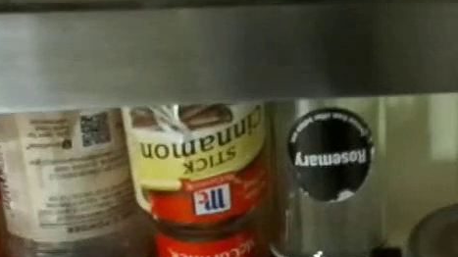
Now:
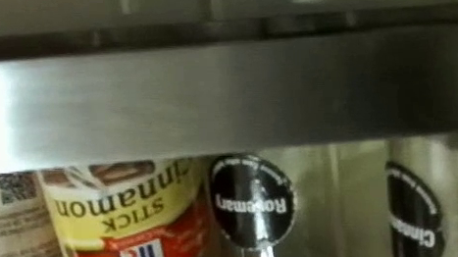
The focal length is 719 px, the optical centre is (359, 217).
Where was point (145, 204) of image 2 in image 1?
[221, 150]
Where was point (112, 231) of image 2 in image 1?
[190, 172]
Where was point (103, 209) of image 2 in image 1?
[185, 152]
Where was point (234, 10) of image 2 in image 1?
out of view
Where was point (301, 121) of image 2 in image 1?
[363, 75]
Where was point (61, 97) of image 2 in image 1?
[164, 45]
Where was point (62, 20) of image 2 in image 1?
out of view
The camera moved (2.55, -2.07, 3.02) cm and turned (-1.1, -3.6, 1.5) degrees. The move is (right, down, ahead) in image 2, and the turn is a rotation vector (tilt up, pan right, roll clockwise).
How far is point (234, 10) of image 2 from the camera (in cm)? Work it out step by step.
In image 1: out of view, so can't triangulate
Depth by eye ~ 23.4 cm
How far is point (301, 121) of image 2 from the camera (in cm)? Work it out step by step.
In image 1: (363, 75)
Lens distortion: small
With the camera's turn undone = (363, 75) rotated by (1.1, 3.6, -1.5) degrees = (404, 60)
Shift in x = 404 - 301 = 103 px
Pixels from centre = 404 - 359 = 45 px
Depth = (focal length * move right - pixels from centre * move ahead) / shift = (719 * 2.55 - 45 * 3.02) / 103 = (1833.45 - 135.9) / 103 = 1697.55 / 103 = 16.5 cm
